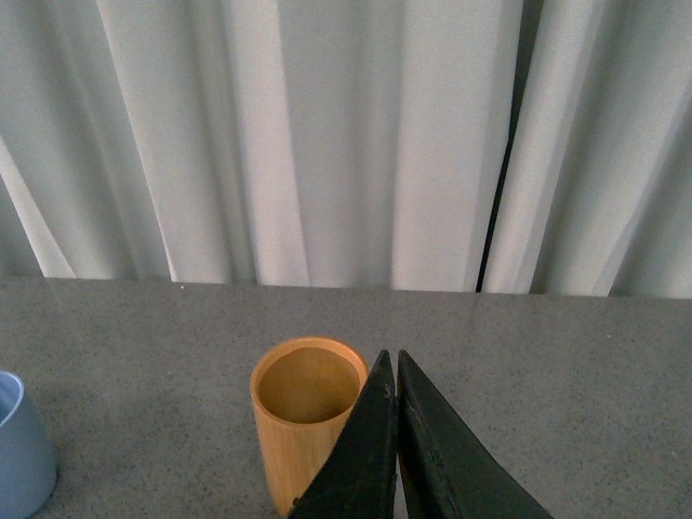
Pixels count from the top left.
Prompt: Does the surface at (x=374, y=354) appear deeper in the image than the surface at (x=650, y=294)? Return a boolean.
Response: false

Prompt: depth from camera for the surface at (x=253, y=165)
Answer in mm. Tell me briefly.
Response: Close to 524 mm.

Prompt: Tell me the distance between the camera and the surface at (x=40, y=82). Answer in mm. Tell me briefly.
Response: Approximately 480 mm.

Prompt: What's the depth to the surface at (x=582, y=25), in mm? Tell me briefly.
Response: About 405 mm.

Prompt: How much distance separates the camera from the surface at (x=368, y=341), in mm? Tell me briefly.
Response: Estimated at 516 mm.

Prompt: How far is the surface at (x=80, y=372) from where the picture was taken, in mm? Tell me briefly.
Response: 472 mm.

